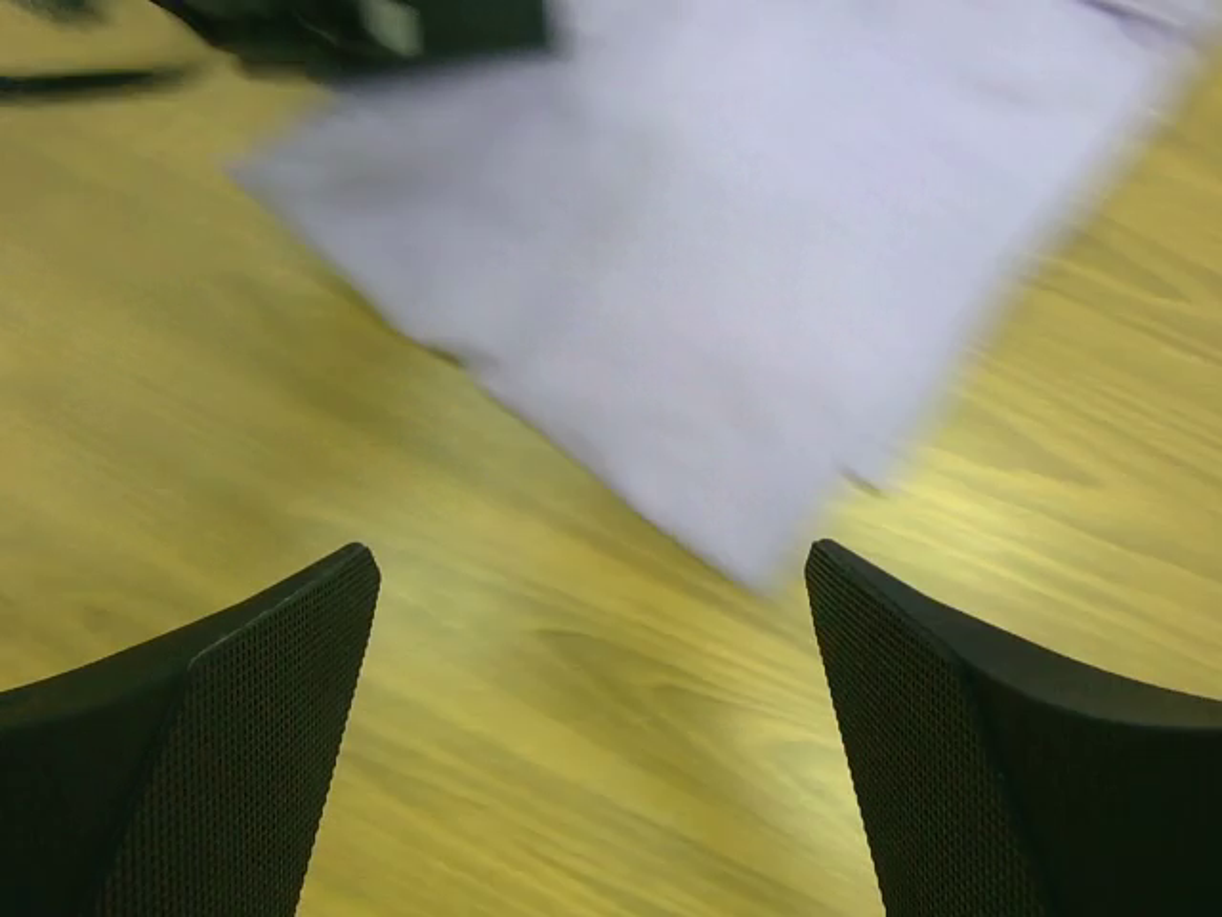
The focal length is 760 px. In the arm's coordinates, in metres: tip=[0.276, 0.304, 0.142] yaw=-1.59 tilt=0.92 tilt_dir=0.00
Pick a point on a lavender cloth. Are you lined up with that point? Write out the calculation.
Lavender cloth: at (718, 237)
Where the gripper would land if it went straight down: (611, 532)
Gap right in the image ≈ 0.039 m
Gap up in the image ≈ 0.104 m
Image right, in the arm's axes = (cos(yaw), sin(yaw)) = (cos(-1.59), sin(-1.59)) = (-0.019, -1.000)
Image up, in the arm's axes = (-sin(yaw), cos(yaw)) = (1.000, -0.019)
Move = gap right * image right + gap up * image up = 0.039 * (-0.019, -1.000) + 0.104 * (1.000, -0.019) = (0.103, -0.041) m
New position = tip + move = (0.276, 0.304) + (0.103, -0.041) = (0.379, 0.263) m
Length of the move = sqrt(0.103^2 + (-0.041)^2) = 0.111 m
Lined up (within 0.02 m)? 0.111 >= 0.02, so no
